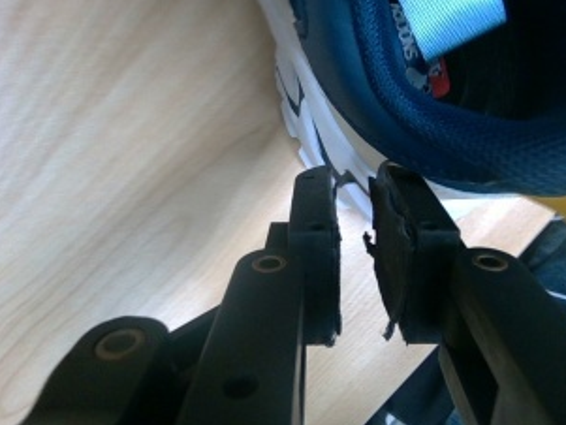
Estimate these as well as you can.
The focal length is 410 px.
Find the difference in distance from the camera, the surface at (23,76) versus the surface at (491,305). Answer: 3.1 in
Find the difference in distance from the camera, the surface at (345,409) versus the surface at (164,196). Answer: 1.3 in
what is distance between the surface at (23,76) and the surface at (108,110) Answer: 1.0 in
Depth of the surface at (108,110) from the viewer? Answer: 5.8 in
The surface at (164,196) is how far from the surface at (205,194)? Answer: 0.6 in
